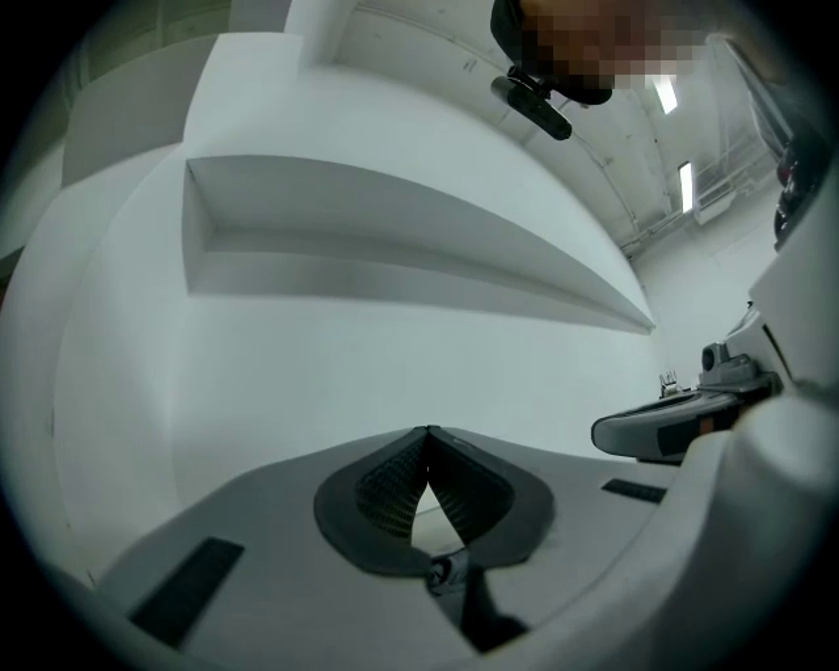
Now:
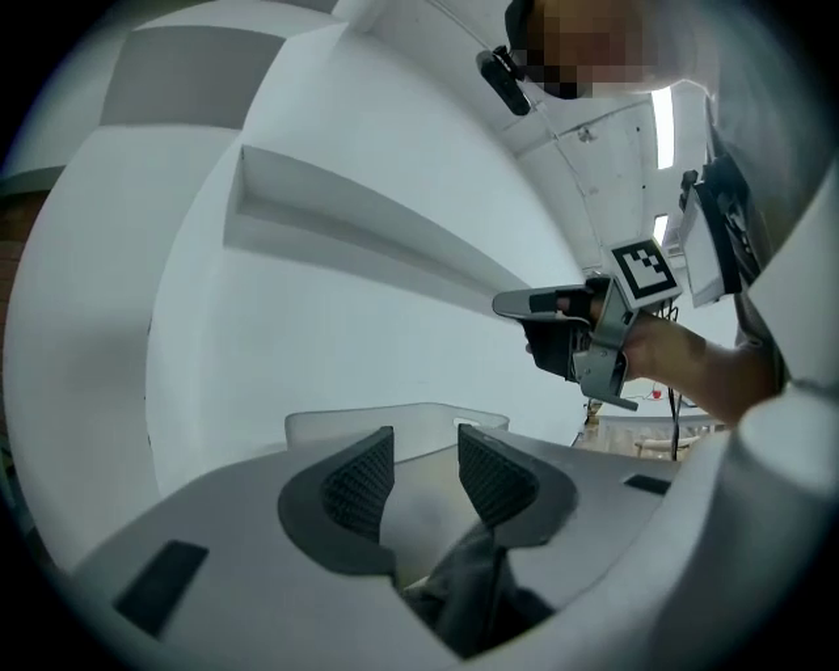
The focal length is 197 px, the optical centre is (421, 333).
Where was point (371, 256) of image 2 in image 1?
[393, 271]
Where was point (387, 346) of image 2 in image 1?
[440, 399]
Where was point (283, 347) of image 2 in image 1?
[279, 431]
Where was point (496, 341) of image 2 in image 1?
[573, 352]
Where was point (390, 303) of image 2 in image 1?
[432, 332]
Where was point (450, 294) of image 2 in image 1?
[508, 303]
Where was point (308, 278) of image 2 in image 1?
[304, 318]
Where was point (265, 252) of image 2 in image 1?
[241, 293]
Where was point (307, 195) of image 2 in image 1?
[286, 206]
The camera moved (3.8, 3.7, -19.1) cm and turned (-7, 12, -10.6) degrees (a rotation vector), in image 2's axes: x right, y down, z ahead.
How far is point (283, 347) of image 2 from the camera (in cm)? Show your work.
Same point in image 1: (279, 431)
Lens distortion: too large to triangulate
Depth by eye ≈ 38.0 cm
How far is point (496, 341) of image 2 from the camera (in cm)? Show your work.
Same point in image 1: (573, 352)
Lens distortion: too large to triangulate
Depth by eye ≈ 91.5 cm
